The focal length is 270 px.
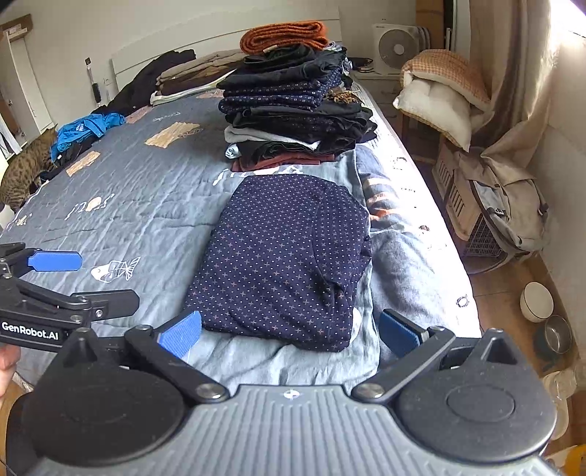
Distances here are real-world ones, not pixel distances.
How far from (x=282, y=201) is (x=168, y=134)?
738 mm

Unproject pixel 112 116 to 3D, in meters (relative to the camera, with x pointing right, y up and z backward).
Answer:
(-1.048, 0.772, -1.221)

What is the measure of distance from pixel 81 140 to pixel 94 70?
1121 mm

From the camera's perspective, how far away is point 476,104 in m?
0.763

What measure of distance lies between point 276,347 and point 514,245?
28.33 inches

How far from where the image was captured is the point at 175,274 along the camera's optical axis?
40.4cm

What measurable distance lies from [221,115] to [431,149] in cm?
96.4

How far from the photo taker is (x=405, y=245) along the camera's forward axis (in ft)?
1.191

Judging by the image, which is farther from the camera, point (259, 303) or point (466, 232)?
point (466, 232)

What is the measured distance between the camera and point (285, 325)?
0.983ft

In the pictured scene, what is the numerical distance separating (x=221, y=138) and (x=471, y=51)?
4.167ft

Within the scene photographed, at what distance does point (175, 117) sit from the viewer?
102.5cm

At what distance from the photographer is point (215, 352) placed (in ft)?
1.019

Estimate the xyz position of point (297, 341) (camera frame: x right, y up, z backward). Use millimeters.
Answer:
(8, -112, -311)

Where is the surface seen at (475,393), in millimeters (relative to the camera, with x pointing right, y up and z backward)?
(45, -36, -49)

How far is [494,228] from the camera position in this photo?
625 mm

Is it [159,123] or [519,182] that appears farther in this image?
[159,123]

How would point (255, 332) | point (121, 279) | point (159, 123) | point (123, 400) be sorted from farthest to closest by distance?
point (159, 123), point (121, 279), point (255, 332), point (123, 400)

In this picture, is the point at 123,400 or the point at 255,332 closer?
the point at 123,400

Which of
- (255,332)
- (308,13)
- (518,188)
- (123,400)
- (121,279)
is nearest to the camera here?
(123,400)

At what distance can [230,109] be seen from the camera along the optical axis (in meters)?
0.537

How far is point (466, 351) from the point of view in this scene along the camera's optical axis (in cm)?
7.5

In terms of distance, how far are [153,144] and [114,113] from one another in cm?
80.8
